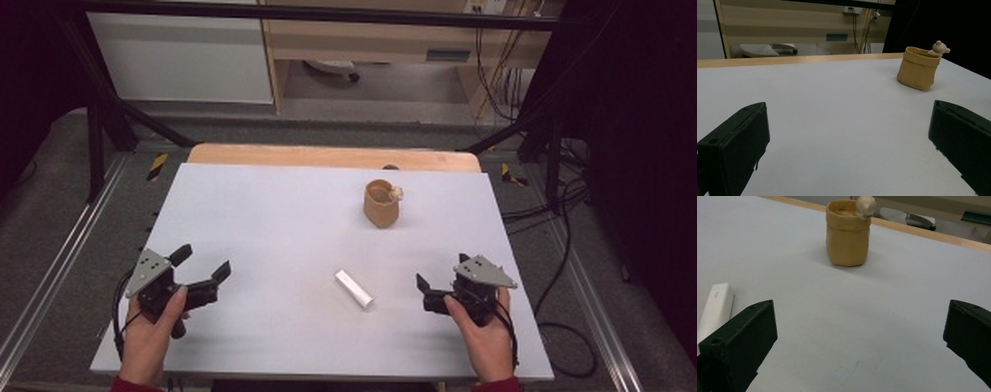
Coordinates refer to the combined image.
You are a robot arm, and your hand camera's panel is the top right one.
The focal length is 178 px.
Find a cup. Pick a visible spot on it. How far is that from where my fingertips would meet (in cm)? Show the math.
Where the fingertips would meet: at (845, 109), depth ≈ 11.4 cm
Cup: at (918, 69), depth ≈ 38.3 cm
Forward = object depth - fingertip depth = 38.3 - 11.4 = 26.9 cm
Right of the fingertips ≈ 18.2 cm
Down from the fingertips ≈ -7.1 cm
Straight-line distance = sqrt(forward^2 + right^2 + down^2) = sqrt(26.9^2 + 18.2^2 + (-7.1)^2) = 33.2 cm
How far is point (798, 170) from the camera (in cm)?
20.0
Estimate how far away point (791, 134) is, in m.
0.24
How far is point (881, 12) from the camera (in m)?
1.63
